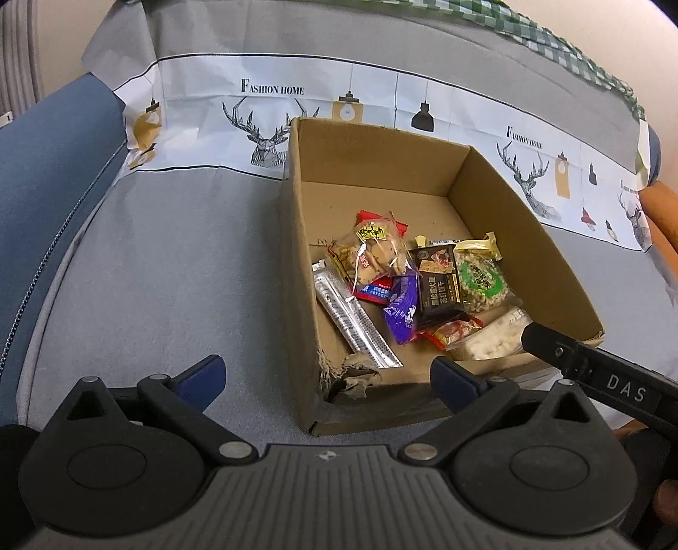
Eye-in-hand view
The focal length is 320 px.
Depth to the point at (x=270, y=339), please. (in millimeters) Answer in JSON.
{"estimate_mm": 306}
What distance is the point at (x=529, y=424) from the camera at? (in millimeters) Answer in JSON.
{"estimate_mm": 62}
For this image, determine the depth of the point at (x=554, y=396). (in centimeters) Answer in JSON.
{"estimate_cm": 7.2}
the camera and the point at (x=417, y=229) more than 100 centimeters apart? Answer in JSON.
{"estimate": false}
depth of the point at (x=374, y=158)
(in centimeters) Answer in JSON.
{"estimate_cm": 42.4}
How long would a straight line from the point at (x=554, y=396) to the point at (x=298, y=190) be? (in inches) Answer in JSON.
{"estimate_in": 9.1}
